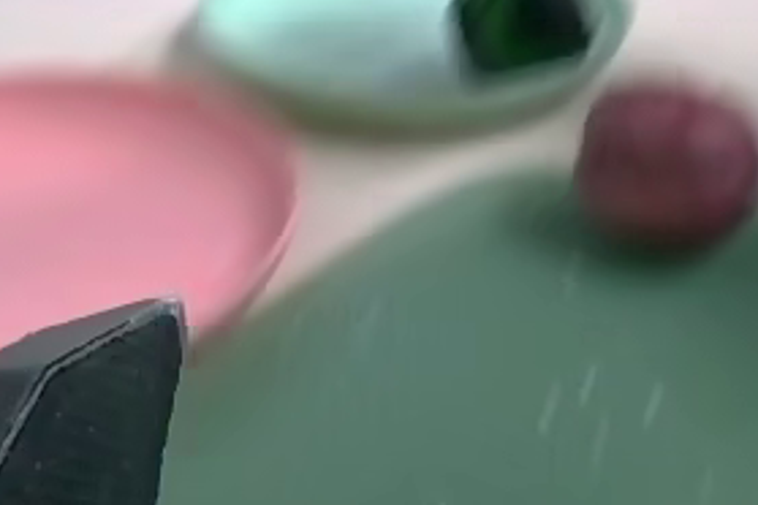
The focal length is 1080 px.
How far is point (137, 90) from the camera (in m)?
0.402
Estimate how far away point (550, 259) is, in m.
0.346
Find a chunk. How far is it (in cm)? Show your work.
Location: (514, 20)
Edges: (456, 28), (575, 0)
Size in the image = sqrt((575 - 456)**2 + (28 - 0)**2) = 122 px
Actual size ~ 4.9 cm
Distance = focal length * actual size / size in the image = 1080 * 4.9 / 122 = 43.4 cm
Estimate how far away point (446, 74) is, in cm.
45.4
